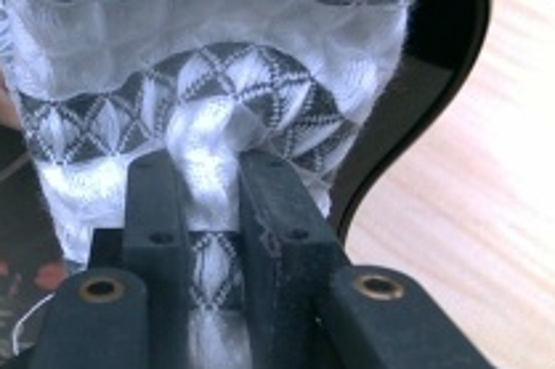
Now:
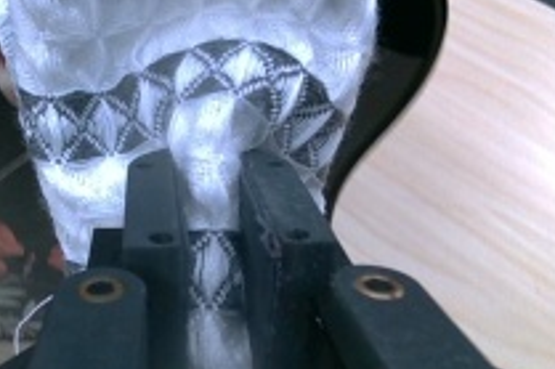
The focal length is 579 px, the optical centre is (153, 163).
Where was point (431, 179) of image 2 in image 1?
[444, 189]
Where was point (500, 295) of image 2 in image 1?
[517, 315]
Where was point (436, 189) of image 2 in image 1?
[450, 200]
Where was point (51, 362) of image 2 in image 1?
on the gripper
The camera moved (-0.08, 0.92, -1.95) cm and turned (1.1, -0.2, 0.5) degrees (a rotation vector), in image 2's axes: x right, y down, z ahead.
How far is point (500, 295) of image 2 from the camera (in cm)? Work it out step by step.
Same point in image 1: (517, 315)
Lens distortion: small
With the camera's turn undone = (517, 315) rotated by (-1.1, 0.2, -0.5) degrees = (523, 324)
Disparity in y = 324 - 295 = 29 px
Pixels from centre = 324 - 163 = 161 px
Depth = (focal length * move down - pixels from centre * move ahead) / disparity = (579 * 0.92 - 161 * (-1.95)) / 29 = (532.68 - (-313.95)) / 29 = 846.63 / 29 = 29.2 cm
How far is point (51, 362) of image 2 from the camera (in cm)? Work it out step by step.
Same point in image 1: it moves with the camera, so can't triangulate
Estimated depth ≈ 5.9 cm
